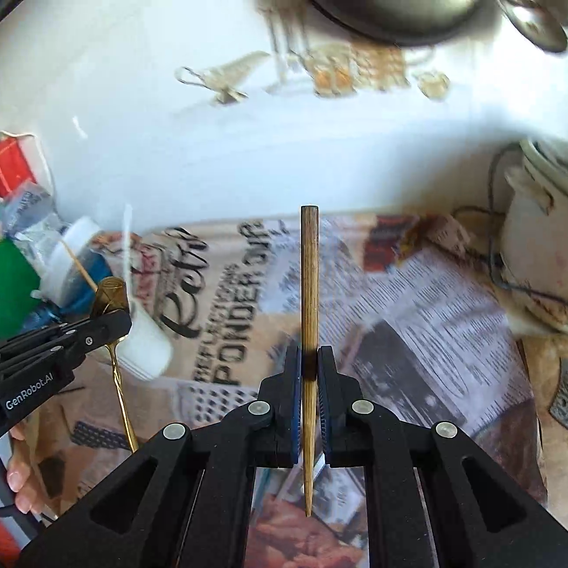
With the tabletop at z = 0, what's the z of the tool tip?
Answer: roughly 7.0 inches
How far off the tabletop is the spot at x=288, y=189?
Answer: roughly 3.7 inches
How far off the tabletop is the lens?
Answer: roughly 11.8 inches
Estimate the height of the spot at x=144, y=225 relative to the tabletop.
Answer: roughly 2.9 inches
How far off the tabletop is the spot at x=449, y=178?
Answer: roughly 4.1 inches
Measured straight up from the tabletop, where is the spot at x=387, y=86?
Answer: roughly 9.9 inches
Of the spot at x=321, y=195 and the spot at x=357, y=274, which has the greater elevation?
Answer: the spot at x=321, y=195
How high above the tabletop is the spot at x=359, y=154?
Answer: roughly 5.7 inches
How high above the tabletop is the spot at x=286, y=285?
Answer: roughly 0.0 inches
